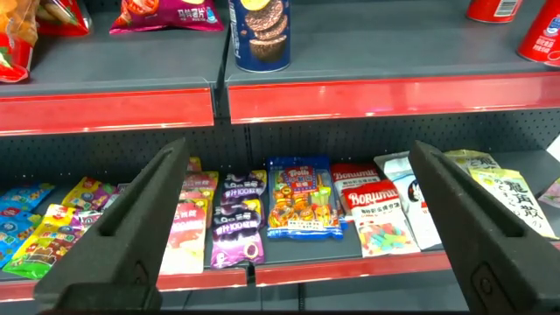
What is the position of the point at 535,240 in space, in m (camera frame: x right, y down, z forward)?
(0.069, 0.020, 0.077)

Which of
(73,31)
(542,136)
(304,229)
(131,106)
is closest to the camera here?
(131,106)

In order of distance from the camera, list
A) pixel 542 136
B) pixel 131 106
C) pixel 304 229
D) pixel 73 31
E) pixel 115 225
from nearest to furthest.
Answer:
pixel 115 225 < pixel 131 106 < pixel 73 31 < pixel 304 229 < pixel 542 136

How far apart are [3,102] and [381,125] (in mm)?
705

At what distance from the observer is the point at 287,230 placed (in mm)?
602

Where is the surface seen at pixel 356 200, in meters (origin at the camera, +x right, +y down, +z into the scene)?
(0.173, 0.081, 0.647)

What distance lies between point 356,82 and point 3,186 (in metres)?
0.931

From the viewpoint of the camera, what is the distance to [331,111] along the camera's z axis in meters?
0.305

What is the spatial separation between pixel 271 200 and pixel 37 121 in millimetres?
448

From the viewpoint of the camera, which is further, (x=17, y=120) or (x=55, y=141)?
(x=55, y=141)

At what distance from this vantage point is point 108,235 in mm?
82

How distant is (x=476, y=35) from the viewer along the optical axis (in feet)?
1.278

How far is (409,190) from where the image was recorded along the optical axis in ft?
2.156

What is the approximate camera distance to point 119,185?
749mm

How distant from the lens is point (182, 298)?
0.903 metres

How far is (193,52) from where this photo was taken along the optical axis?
35.8 centimetres

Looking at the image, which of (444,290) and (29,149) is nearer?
(29,149)

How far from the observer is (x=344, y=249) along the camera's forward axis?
60.1 centimetres

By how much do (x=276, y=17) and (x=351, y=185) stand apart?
0.493 metres

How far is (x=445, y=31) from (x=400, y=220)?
385mm

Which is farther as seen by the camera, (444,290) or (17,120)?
(444,290)

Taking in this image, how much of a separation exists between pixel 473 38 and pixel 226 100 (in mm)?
345

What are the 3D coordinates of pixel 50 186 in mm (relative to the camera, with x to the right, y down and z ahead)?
(-605, 55, 735)
